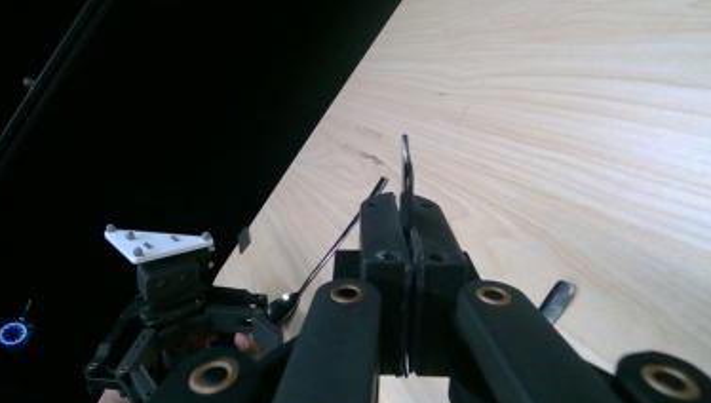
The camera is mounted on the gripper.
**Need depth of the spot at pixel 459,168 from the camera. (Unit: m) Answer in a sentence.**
The depth is 0.307 metres.

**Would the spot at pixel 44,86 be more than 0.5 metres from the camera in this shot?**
Yes

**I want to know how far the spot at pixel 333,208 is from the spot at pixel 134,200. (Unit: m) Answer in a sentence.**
The distance is about 0.826 metres.

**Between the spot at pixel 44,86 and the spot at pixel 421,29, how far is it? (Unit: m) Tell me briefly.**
~0.854 metres

